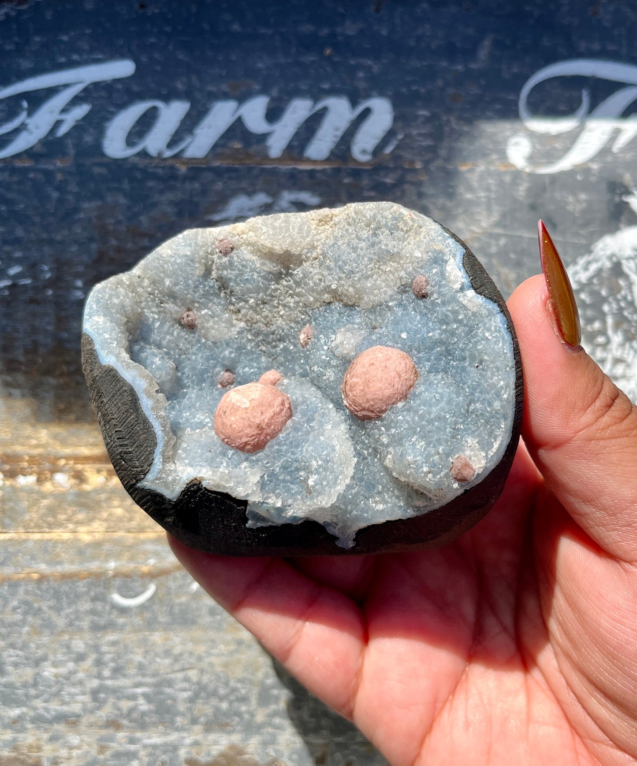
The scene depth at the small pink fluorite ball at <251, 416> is 192 millimetres.
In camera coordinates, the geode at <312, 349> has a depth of 207 millimetres.
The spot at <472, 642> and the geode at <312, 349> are 74 millimetres apart.
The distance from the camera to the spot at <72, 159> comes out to 280 millimetres.
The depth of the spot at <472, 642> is 221 millimetres.
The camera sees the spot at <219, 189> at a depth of 276 millimetres.
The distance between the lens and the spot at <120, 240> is 274 millimetres.
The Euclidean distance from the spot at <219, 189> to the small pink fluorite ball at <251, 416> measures 104 millimetres.
